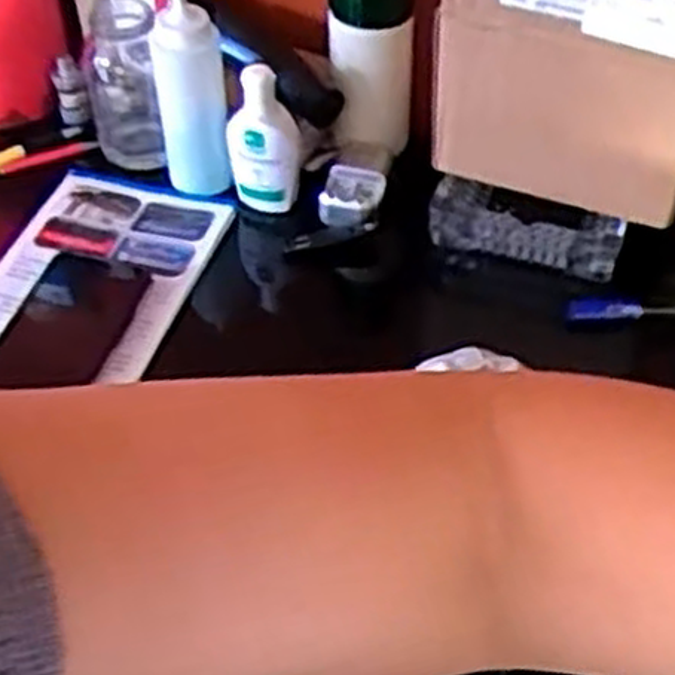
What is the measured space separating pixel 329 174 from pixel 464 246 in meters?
0.128

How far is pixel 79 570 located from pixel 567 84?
60.9 cm

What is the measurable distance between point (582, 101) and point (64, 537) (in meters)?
0.612

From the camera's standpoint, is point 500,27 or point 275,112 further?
point 275,112

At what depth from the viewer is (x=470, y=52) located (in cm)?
79.8

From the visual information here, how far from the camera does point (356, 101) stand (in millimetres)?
937

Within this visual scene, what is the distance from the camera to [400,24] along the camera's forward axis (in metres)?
0.879

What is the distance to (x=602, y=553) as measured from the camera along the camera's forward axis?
28.6 centimetres

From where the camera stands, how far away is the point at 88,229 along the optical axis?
0.911 m

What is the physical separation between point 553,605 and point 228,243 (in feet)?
2.226

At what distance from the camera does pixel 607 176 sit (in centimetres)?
80.7

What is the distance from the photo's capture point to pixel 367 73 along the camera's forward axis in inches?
36.16

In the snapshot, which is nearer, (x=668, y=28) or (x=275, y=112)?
(x=668, y=28)

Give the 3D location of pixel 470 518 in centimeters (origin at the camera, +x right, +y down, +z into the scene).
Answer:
(3.5, 4.8, 28.7)

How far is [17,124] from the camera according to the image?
1019mm

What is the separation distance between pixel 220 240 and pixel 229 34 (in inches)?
6.45

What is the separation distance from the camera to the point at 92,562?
0.250m

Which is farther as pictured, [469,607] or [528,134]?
[528,134]

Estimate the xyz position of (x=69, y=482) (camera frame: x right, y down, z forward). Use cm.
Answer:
(-6.1, 3.3, 25.4)

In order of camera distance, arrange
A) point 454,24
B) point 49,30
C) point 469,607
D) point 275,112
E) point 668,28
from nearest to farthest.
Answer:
point 469,607 → point 668,28 → point 454,24 → point 275,112 → point 49,30

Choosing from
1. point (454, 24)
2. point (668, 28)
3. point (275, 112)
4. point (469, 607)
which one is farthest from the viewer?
point (275, 112)

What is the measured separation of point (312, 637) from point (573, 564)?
2.95 inches

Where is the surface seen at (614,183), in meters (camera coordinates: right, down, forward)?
(0.205, -0.114, 0.808)
